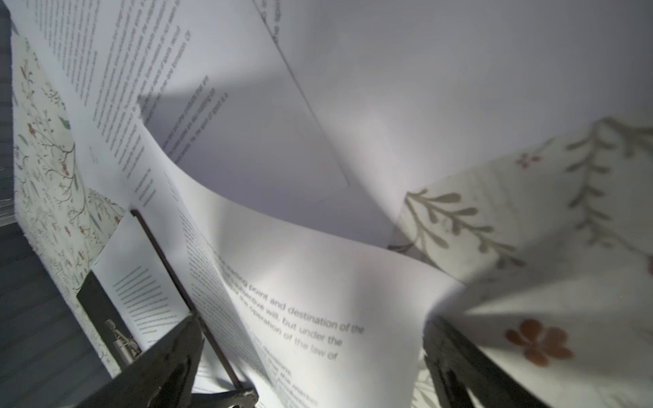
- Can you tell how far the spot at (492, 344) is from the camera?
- 8.5 centimeters
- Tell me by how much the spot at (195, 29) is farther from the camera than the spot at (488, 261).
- 2.9 centimeters
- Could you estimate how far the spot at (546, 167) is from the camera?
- 6.2 centimeters
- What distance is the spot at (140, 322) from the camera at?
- 30.9 centimeters
